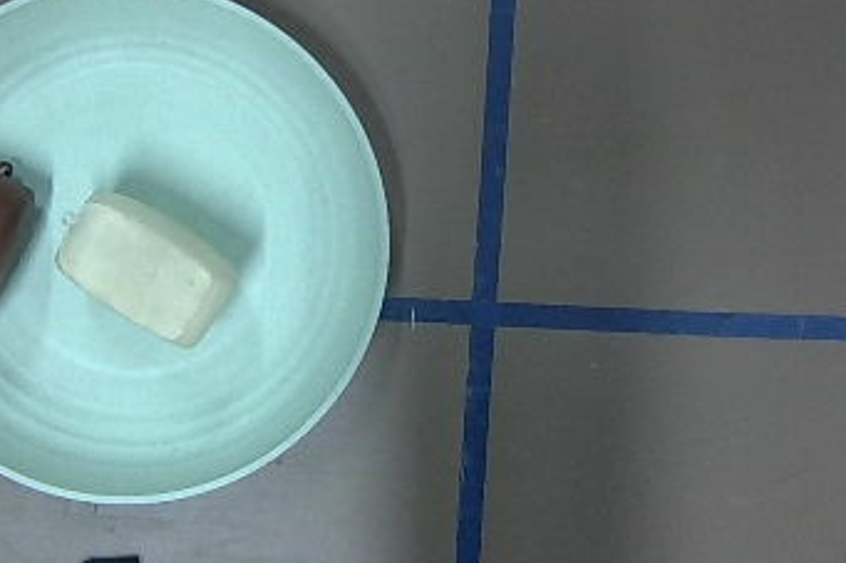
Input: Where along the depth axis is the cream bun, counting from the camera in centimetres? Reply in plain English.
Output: In this image, the depth of the cream bun is roughly 41.7 cm.
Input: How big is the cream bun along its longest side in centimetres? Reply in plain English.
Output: From one end to the other, the cream bun is roughly 6.2 cm.
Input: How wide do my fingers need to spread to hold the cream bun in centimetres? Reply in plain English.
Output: The width of the cream bun is 3.8 cm.
